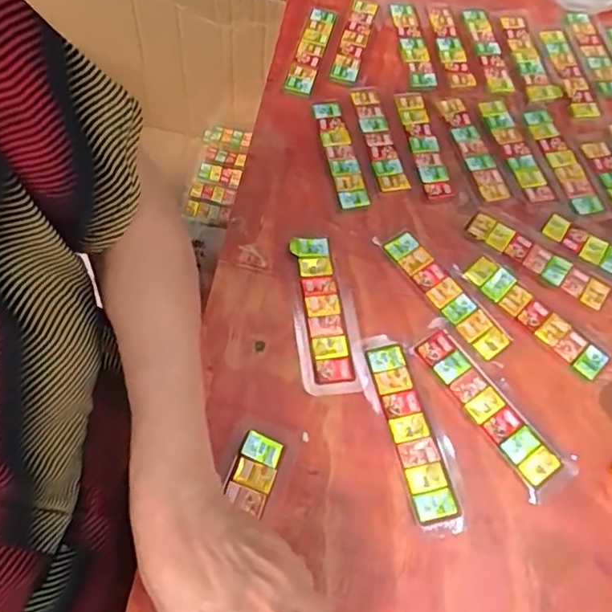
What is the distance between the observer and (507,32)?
0.573m

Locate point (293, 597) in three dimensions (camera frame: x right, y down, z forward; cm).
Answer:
(-0.7, 15.1, 28.8)

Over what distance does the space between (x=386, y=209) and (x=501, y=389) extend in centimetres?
17.3

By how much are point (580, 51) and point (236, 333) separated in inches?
18.32

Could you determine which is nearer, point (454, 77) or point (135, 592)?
point (135, 592)

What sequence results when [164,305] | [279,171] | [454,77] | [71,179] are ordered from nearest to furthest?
1. [71,179]
2. [164,305]
3. [279,171]
4. [454,77]

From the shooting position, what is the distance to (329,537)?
357mm

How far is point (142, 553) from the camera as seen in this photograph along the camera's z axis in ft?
0.943

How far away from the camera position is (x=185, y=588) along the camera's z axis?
0.276m

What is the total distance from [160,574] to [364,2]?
0.559 meters

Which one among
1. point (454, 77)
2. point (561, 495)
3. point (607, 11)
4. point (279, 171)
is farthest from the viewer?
point (607, 11)

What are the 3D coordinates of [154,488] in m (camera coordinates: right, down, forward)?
(-0.082, 0.098, 0.295)

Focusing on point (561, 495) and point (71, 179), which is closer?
point (71, 179)

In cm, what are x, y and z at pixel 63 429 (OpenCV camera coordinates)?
(-13.6, 6.9, 30.4)

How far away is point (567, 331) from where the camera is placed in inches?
16.76

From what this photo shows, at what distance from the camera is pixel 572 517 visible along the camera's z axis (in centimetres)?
37.5

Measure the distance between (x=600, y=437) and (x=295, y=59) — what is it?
423 millimetres

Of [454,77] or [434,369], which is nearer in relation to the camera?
[434,369]

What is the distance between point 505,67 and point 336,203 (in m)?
0.241

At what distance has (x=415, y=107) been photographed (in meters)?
0.517

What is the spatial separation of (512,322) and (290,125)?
0.263 m

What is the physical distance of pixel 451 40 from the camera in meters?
0.563

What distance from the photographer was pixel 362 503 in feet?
1.199
